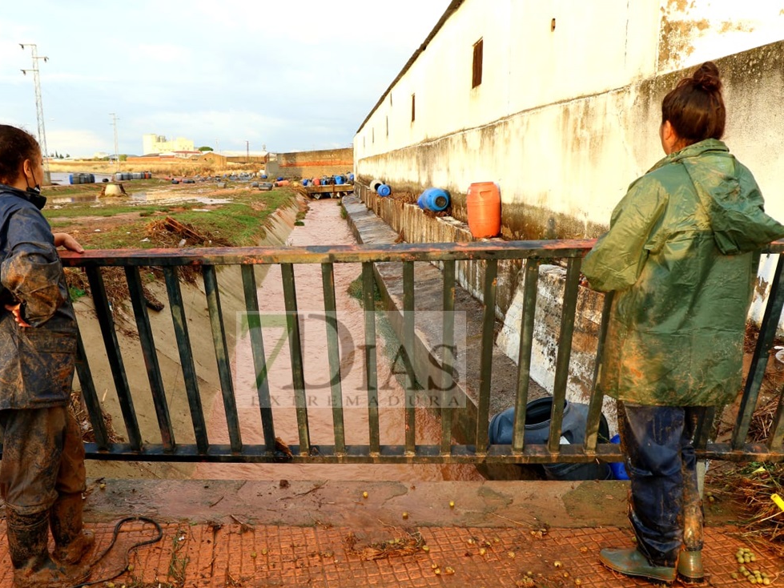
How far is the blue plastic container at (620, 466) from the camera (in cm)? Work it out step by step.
Opposite edges: (614, 435), (624, 480)
Physical size ≈ 28.0 cm
Size in the image = √((624 − 614)² + (480 − 435)²) = 46 px
Focal length ≈ 520 px
Distance = focal length × physical size ÷ size in the image = 520 × 28.0 ÷ 46 = 316.5 cm
